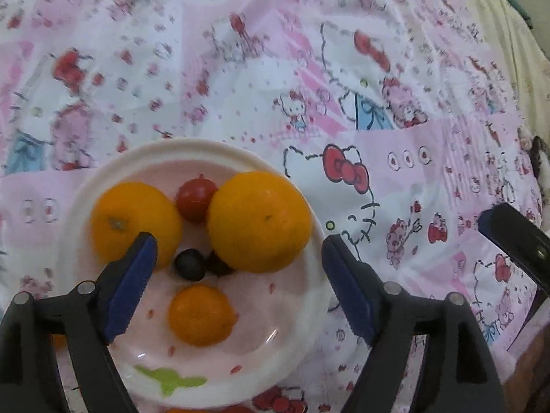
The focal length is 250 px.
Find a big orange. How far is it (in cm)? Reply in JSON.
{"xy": [259, 221], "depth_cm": 13.4}
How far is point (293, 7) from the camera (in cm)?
25.2
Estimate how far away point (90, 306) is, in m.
0.063
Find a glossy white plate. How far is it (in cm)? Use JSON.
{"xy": [290, 353], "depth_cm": 14.0}
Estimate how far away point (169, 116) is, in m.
0.188
